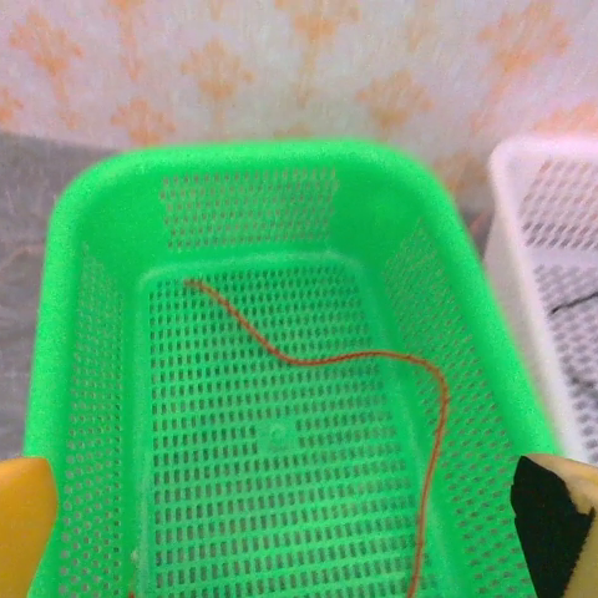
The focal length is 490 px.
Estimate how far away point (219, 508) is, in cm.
31.6
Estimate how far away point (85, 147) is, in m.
0.475
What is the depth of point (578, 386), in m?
0.370
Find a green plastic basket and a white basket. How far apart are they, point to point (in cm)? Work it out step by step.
Green plastic basket: at (221, 470), depth ≈ 32.4 cm
White basket: at (583, 217), depth ≈ 40.7 cm
Offset in the image plane ≈ 34.7 cm
Depth offset = 40.7 - 32.4 = 8.3 cm
Distance = sqrt(offset in the image plane^2 + depth offset^2) = sqrt(34.7^2 + 8.3^2) = 35.7 cm
